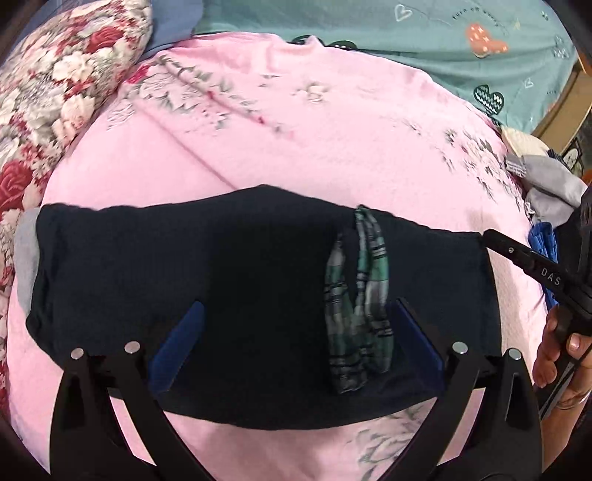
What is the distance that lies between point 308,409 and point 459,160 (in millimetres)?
426

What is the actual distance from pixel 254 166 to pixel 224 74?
0.664 feet

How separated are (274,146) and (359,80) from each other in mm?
248

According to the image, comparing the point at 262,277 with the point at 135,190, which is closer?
the point at 262,277

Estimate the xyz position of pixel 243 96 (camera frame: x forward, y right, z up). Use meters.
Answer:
(0.267, -0.072, 0.192)

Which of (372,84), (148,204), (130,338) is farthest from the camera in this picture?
(372,84)

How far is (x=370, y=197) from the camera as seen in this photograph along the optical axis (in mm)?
231

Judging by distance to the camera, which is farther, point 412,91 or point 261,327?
point 412,91

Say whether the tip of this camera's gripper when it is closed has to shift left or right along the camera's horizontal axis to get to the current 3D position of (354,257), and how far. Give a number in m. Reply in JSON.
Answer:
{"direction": "right", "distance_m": 0.044}

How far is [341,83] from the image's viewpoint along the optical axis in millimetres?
313

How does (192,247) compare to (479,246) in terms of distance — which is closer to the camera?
(192,247)

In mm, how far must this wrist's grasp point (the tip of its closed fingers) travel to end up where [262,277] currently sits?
36

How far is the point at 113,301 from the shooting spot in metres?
0.127

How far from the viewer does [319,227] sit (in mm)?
180

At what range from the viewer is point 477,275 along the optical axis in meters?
0.178

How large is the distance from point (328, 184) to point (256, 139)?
95 mm

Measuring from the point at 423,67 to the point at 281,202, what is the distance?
567 mm

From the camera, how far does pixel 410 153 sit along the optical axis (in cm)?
28.3

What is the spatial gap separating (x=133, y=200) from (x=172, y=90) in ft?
0.660

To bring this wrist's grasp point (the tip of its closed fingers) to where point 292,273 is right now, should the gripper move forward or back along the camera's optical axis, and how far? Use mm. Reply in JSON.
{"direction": "forward", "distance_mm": 32}

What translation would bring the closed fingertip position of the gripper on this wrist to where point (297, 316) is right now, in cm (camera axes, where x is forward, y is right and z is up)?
(1.9, 0.1, -2.1)

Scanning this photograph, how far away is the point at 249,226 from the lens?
171 millimetres

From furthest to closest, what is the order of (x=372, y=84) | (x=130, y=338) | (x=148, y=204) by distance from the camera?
(x=372, y=84), (x=148, y=204), (x=130, y=338)

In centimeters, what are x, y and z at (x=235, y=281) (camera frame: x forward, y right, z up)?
(15.3, -4.2, -3.2)

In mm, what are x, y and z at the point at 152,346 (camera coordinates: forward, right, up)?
(67, -54, -42)

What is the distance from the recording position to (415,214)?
233mm

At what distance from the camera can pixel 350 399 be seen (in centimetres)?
12.0
